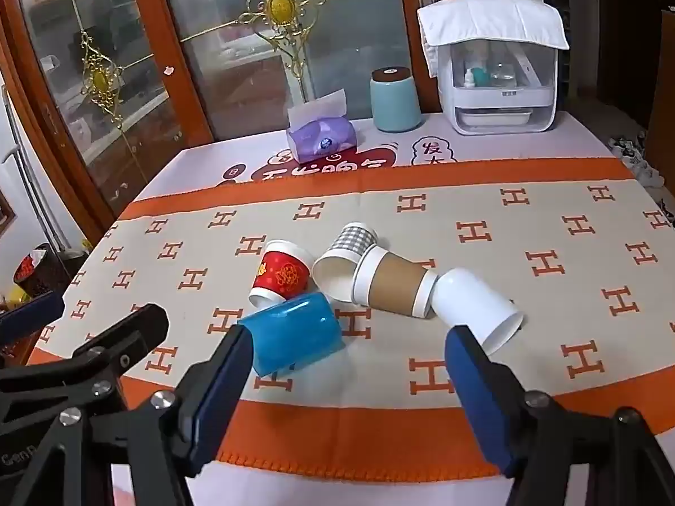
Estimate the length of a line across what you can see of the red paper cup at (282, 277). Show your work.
True size ≈ 6.3 cm
Opposite edges: (257, 269), (307, 286)
Size in pixels = √((307 − 257)² + (286 − 269)²) = 53 px
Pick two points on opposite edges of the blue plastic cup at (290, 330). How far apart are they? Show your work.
True size ≈ 7.0 cm
Opposite edges: (280, 303), (304, 365)
Size in pixels = √((304 − 280)² + (365 − 303)²) = 66 px
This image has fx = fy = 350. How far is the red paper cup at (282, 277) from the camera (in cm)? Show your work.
Distance = focal length × true size ÷ size in pixels = 350 × 6.3 ÷ 53 = 41.6 cm
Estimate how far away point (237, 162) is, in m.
0.771
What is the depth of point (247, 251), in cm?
52.0
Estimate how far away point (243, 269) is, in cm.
49.0
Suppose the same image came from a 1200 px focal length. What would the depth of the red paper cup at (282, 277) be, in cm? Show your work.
Distance = focal length × true size ÷ size in pixels = 1200 × 6.3 ÷ 53 = 142.6 cm
